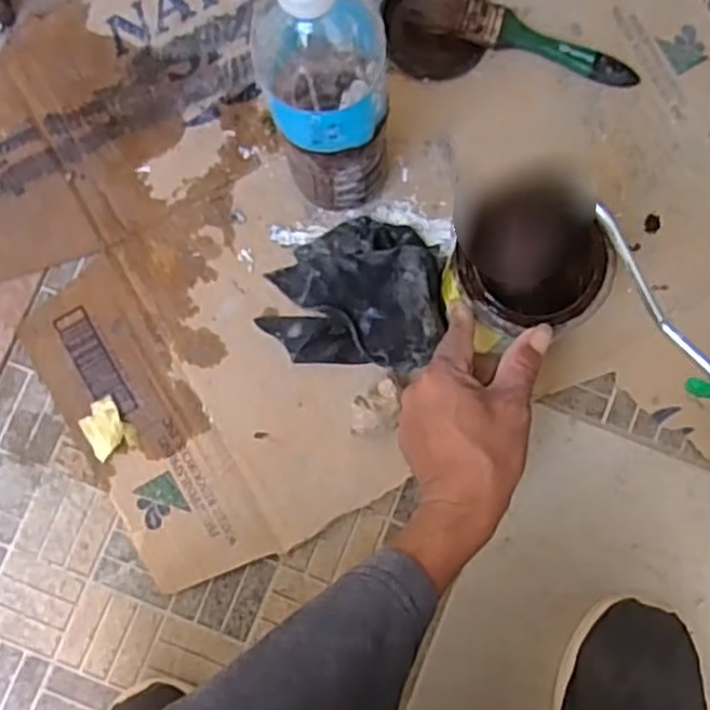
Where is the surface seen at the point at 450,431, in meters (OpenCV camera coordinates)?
(0.056, 0.045, 0.442)

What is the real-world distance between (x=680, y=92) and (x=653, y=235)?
129 mm

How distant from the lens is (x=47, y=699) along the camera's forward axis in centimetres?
59.8

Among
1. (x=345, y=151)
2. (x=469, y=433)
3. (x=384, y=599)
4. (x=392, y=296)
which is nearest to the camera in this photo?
(x=384, y=599)

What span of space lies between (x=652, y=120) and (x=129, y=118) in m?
0.44

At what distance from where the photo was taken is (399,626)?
1.269ft

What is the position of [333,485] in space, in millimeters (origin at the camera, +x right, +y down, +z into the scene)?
(-17, 104, 604)

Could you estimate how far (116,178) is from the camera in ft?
2.13

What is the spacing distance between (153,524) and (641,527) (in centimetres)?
39.0

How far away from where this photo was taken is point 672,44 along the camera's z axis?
655mm

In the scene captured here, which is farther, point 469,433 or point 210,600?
point 210,600

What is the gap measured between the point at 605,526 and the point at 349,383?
236 mm

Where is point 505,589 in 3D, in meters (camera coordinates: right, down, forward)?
(0.119, 0.187, 0.593)

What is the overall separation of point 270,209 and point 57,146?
7.33 inches

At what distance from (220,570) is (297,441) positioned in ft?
0.39

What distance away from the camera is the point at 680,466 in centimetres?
60.3

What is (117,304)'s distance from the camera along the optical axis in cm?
63.2

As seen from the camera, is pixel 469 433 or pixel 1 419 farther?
pixel 1 419

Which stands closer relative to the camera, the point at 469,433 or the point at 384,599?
the point at 384,599

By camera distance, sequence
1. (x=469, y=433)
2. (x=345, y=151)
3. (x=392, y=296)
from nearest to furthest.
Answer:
(x=469, y=433), (x=345, y=151), (x=392, y=296)

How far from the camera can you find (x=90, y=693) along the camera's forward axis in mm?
596

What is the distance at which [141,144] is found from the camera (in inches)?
25.91

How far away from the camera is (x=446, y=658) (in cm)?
59.0
